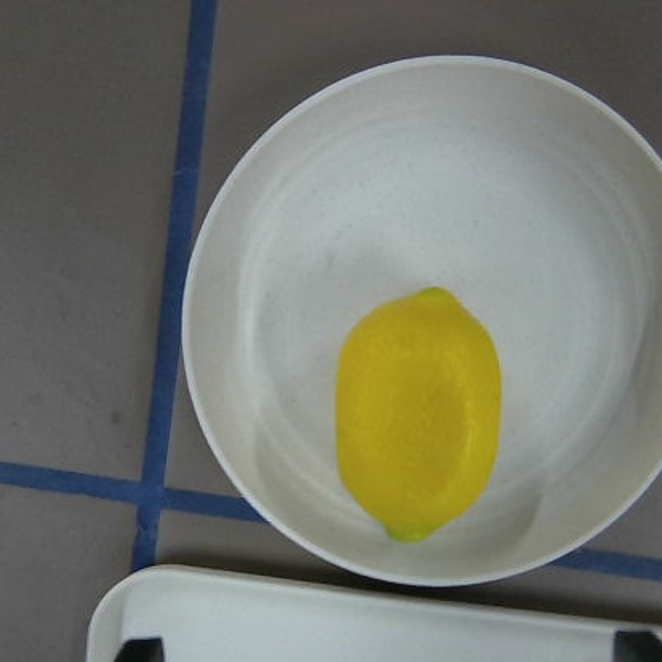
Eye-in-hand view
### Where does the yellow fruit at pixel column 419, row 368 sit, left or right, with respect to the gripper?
right

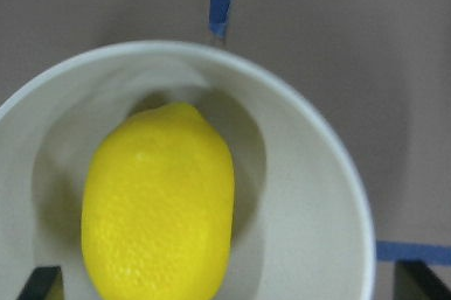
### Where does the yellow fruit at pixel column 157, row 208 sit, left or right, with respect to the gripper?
left

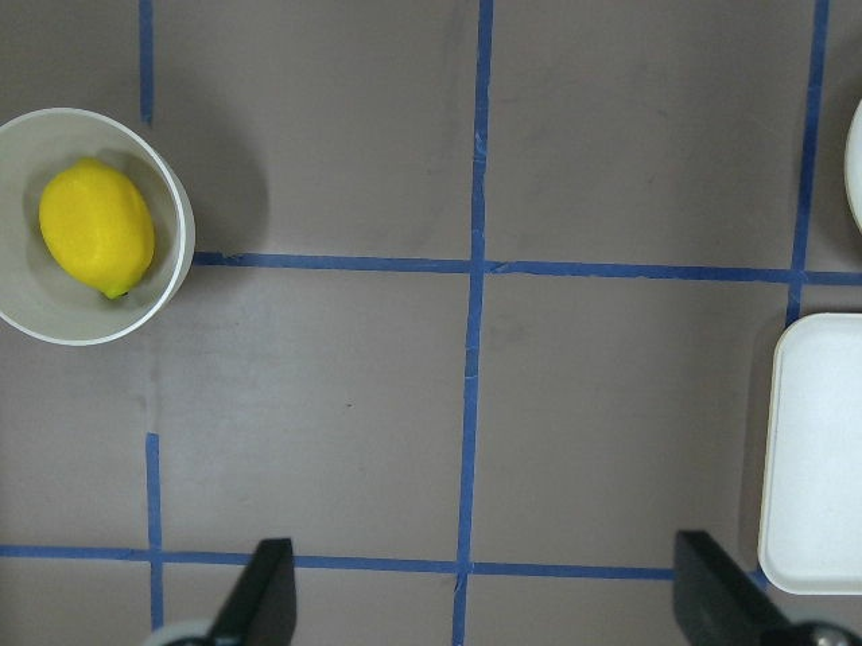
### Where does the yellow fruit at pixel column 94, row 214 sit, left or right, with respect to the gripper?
left

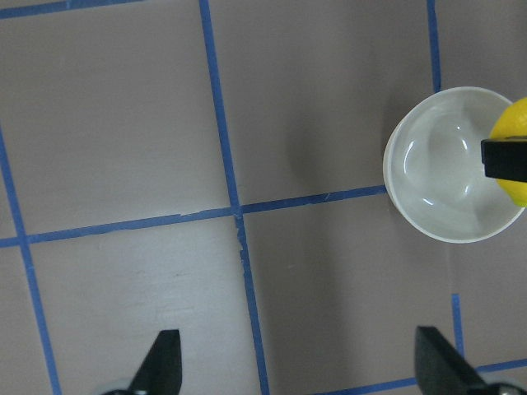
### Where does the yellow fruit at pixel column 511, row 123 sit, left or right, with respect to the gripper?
right

